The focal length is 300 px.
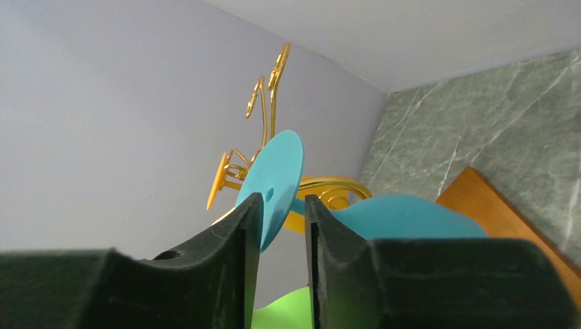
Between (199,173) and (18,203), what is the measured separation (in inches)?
13.93

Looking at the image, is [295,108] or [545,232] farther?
[295,108]

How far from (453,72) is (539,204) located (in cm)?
30.2

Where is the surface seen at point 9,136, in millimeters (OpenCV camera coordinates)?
(-565, -52, 581)

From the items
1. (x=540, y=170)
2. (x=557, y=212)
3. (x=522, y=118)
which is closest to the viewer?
(x=557, y=212)

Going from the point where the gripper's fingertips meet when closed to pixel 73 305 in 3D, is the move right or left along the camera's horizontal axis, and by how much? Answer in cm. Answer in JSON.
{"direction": "left", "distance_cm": 1.7}

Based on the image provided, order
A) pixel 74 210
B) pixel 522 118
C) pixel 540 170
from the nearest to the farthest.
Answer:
1. pixel 540 170
2. pixel 522 118
3. pixel 74 210

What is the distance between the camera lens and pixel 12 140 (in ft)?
1.911

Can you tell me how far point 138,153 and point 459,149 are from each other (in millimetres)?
632

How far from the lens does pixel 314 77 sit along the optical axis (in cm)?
73.5

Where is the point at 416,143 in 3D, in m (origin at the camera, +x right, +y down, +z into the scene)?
(0.241, -0.039, 0.590)

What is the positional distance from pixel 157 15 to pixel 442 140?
2.079ft

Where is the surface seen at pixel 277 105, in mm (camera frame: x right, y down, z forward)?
(-43, -139, 716)

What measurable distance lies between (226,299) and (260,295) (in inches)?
29.00

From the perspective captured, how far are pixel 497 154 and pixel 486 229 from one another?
114 mm

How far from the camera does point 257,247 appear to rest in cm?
12.5

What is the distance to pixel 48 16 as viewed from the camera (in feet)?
1.920

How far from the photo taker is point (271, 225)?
0.138m

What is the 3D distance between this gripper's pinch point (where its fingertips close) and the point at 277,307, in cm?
12.6

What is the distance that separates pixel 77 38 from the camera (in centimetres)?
60.1

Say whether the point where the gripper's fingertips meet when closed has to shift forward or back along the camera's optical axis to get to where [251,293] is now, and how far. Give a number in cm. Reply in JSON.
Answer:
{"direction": "back", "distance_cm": 4.2}

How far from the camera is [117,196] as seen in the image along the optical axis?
25.28 inches

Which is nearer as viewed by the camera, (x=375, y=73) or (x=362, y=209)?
(x=362, y=209)

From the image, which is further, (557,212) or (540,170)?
(540,170)

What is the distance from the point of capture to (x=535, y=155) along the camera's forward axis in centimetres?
36.4

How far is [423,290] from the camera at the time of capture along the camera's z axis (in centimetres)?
3.0

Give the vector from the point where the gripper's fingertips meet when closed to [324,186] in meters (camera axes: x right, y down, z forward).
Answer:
(0.034, 0.005, 0.145)
